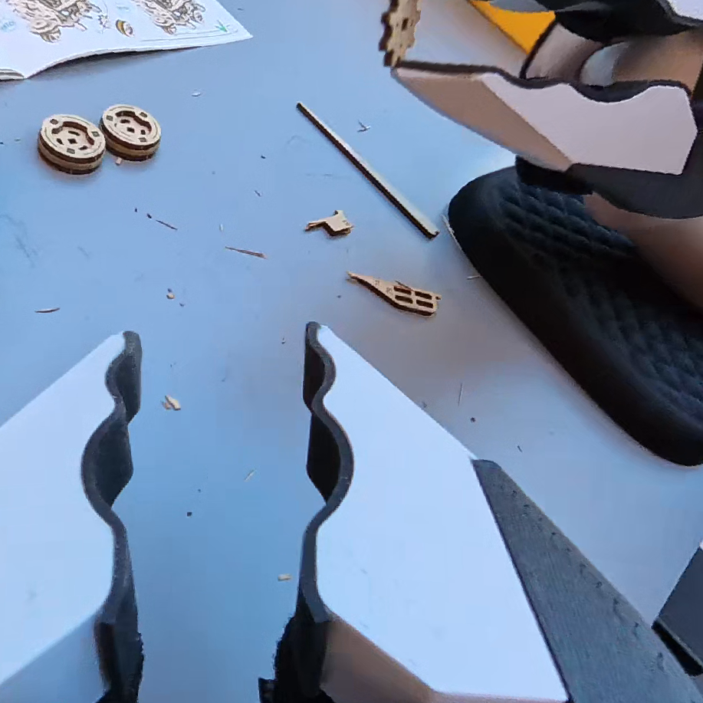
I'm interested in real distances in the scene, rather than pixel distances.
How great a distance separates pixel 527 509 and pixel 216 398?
5.68 inches

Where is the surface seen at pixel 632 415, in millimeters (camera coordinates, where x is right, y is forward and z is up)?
(124, 319, -31)

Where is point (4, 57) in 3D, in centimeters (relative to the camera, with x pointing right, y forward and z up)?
(-15.2, 25.1, 12.8)

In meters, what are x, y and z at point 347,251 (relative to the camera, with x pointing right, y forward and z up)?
(-0.006, 0.299, 0.047)

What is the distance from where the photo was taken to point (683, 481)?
0.323 m

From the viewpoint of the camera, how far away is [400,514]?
0.282 feet

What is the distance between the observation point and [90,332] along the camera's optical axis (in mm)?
203

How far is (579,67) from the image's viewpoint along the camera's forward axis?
10.76 inches

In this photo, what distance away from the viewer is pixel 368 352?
268mm

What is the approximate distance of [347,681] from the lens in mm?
70

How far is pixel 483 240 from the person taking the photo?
340 millimetres

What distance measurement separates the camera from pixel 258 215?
0.282 metres

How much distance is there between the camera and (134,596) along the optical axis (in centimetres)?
16.3
